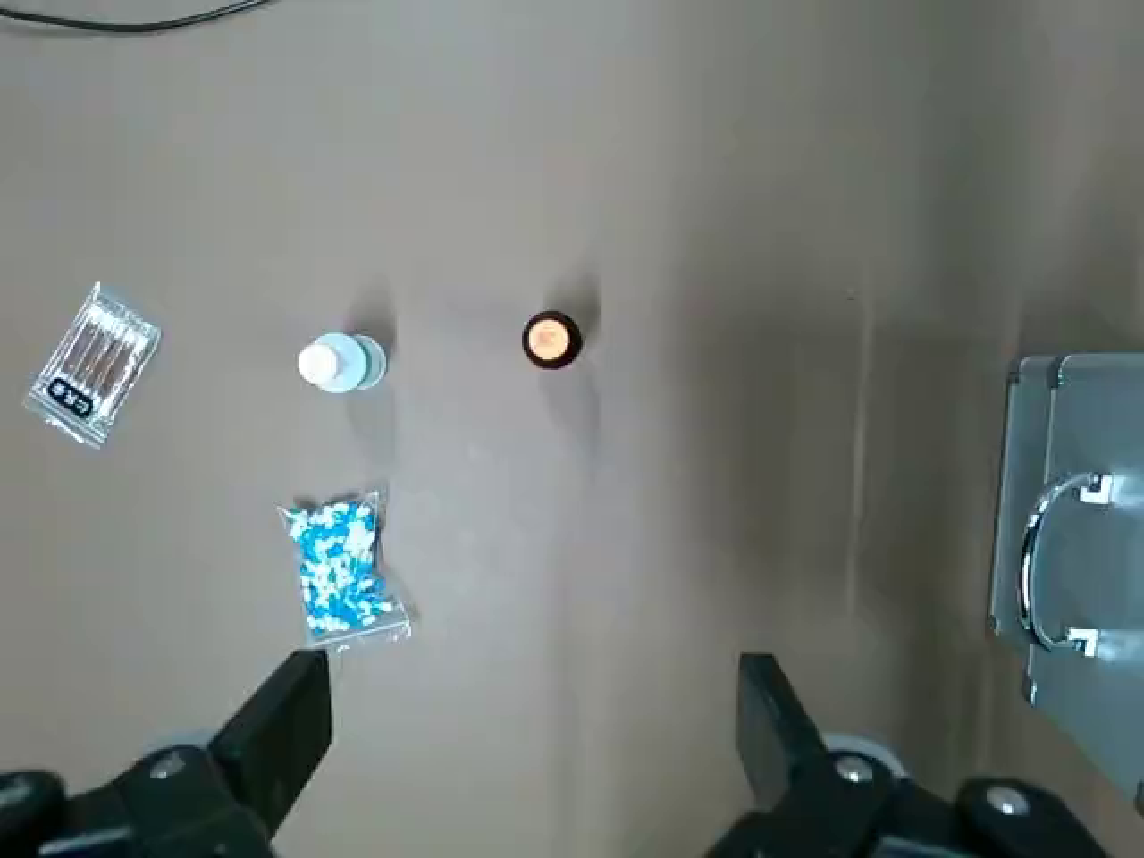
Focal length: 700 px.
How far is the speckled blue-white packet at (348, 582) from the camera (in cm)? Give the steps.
Real span ≈ 12.5 cm
Opposite edges: (330, 502), (360, 634)
Span in the image = √((360 - 330)² + (634 - 502)²) = 135 px
Distance = focal length × real span / span in the image = 700 × 12.5 / 135 = 64.8 cm
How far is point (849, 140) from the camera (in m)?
0.572
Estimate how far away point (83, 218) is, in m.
0.599
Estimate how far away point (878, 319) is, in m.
0.588
